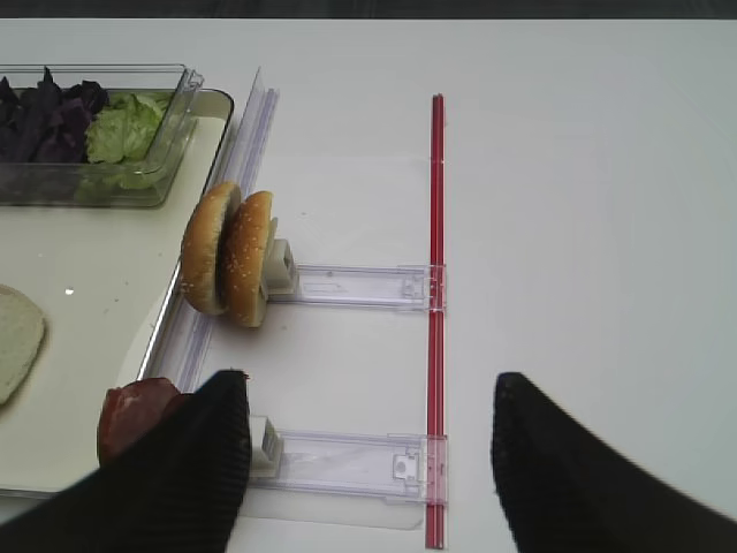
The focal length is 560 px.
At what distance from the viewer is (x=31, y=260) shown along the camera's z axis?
42.7 centimetres

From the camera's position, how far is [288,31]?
1.971 feet

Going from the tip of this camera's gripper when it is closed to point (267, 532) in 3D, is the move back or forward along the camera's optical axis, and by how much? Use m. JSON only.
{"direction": "forward", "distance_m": 0.190}

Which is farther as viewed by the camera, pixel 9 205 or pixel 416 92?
pixel 416 92

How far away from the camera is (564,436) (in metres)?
0.089

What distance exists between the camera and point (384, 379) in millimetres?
362

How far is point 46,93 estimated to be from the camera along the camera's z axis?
18.77 inches

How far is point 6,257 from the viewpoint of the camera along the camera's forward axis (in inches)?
16.91

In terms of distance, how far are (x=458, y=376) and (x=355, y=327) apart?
0.077 m

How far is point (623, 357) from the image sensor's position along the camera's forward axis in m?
0.365

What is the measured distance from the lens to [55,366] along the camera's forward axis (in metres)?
0.376

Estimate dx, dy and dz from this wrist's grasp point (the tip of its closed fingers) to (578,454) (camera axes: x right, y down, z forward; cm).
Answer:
(3.1, 0.4, -3.9)

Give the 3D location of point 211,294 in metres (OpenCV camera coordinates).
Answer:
(-0.097, 0.021, 0.339)

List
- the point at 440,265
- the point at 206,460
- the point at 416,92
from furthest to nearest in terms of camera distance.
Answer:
1. the point at 416,92
2. the point at 440,265
3. the point at 206,460

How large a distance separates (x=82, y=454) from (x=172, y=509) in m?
0.310

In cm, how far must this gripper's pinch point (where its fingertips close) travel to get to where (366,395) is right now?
24.2

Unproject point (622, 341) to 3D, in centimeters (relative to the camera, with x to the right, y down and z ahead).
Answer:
(16.4, 5.4, 37.1)

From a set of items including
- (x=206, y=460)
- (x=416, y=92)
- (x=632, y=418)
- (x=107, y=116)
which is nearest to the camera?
(x=206, y=460)

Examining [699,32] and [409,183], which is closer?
[409,183]

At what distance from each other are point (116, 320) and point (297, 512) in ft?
0.607

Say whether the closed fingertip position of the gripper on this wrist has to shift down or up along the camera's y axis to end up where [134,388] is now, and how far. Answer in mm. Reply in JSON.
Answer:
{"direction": "down", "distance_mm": 43}

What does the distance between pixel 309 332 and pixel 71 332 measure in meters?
0.164

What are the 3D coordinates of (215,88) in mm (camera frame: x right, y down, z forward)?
(-151, -166, 547)

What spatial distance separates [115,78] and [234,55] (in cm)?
12.2

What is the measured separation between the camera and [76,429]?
1.150 feet

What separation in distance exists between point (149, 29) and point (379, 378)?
1.563 feet

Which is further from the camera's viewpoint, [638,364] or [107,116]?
[107,116]
